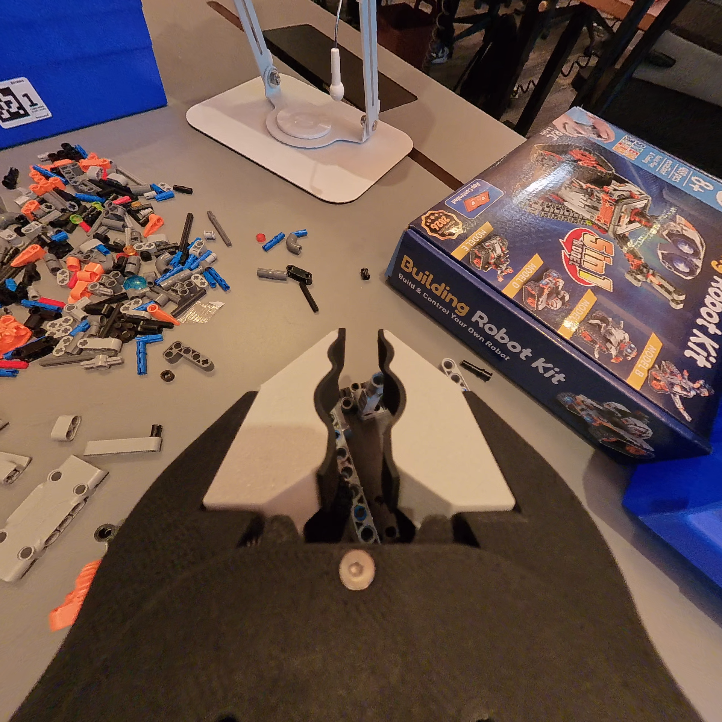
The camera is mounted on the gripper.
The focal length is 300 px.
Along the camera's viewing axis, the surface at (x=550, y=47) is 99.1 in out.
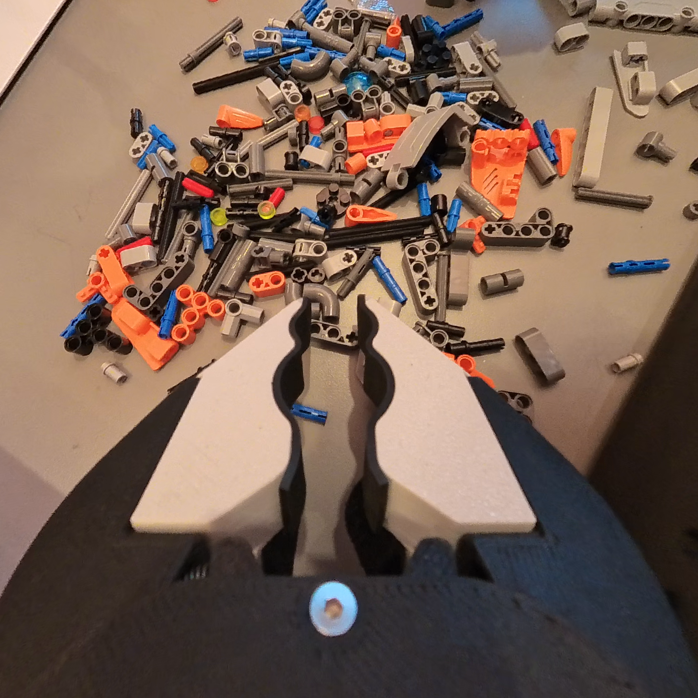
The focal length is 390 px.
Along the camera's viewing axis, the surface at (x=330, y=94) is 7.4 in out.
